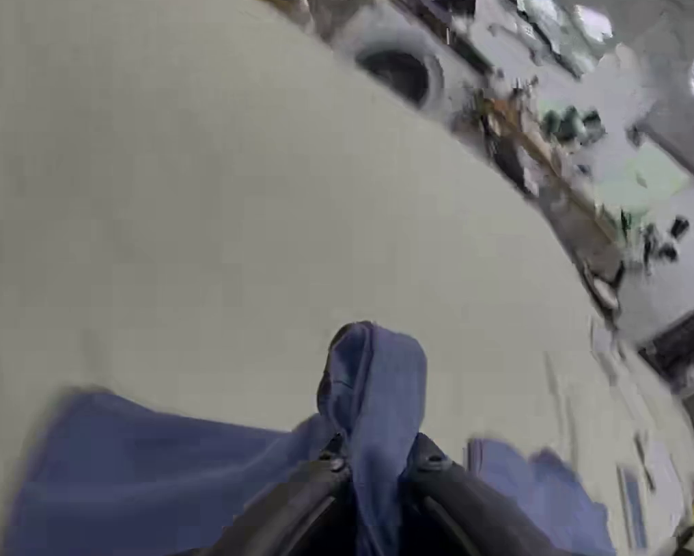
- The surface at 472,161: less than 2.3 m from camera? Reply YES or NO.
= YES
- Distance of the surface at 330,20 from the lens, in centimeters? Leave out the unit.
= 137.5
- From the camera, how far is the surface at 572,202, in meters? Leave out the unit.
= 1.914
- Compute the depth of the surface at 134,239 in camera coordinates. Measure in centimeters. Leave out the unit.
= 21.8
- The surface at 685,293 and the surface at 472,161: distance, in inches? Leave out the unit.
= 169.9
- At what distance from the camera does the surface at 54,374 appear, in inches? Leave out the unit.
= 5.8
